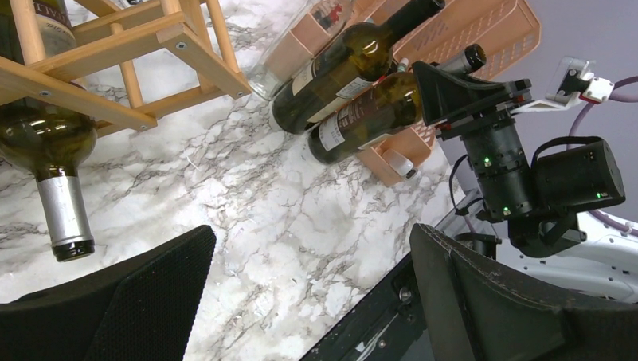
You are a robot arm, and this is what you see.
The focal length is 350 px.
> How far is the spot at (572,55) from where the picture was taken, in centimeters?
approx. 62.3 centimeters
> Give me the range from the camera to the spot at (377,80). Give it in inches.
approx. 17.4 inches
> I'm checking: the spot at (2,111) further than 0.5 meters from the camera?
no
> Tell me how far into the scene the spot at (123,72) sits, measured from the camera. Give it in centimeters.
approx. 35.1 centimeters
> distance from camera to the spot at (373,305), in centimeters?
approx. 56.4 centimeters
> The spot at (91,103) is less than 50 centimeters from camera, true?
yes
